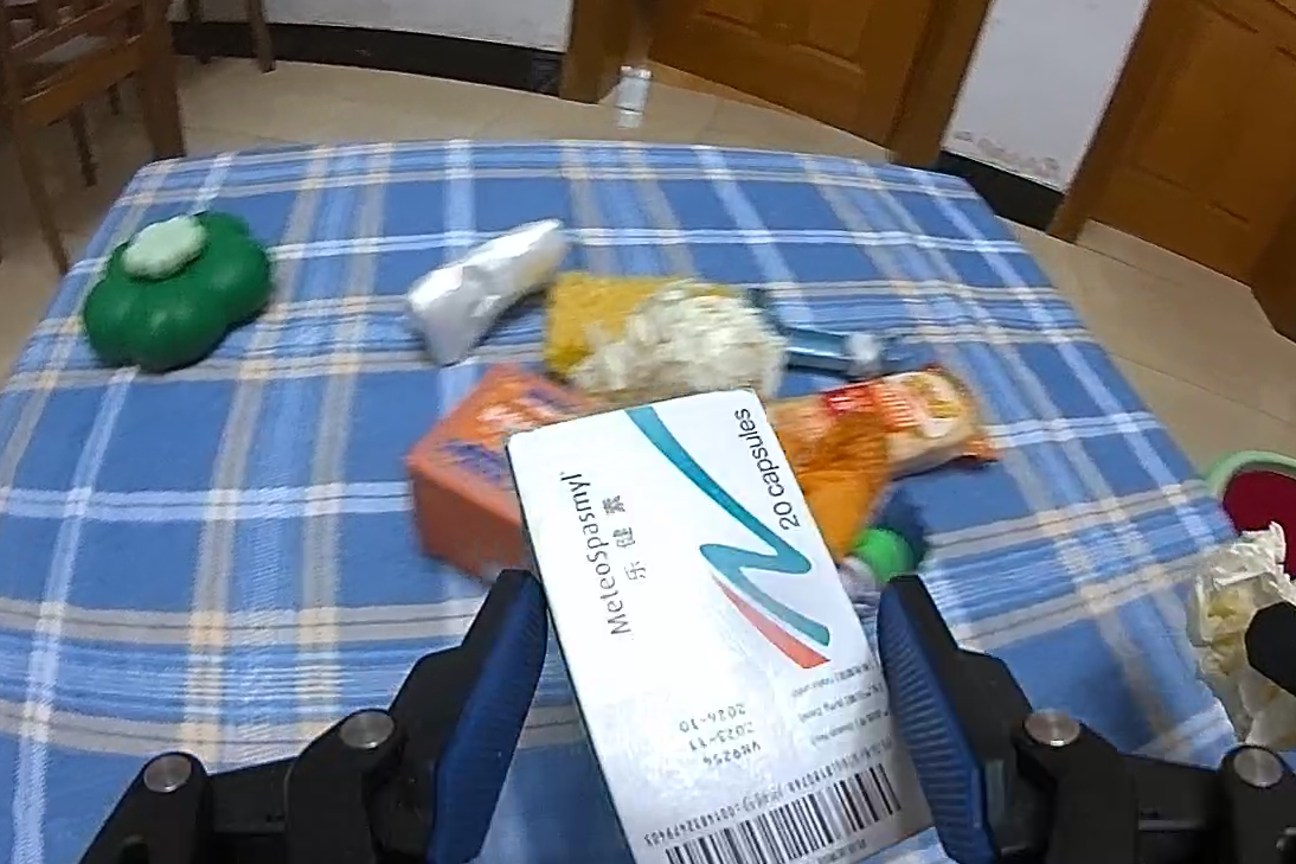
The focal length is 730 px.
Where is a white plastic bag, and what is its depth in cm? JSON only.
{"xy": [1245, 576], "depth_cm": 15.8}
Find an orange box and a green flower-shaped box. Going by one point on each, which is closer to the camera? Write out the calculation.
Orange box: at (468, 523), depth ≈ 18.9 cm
Green flower-shaped box: at (185, 281), depth ≈ 23.8 cm
Depths: 18.9 < 23.8
Closer: orange box
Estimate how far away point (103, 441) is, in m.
0.206
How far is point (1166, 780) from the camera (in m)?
0.067
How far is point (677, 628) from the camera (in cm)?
11.1
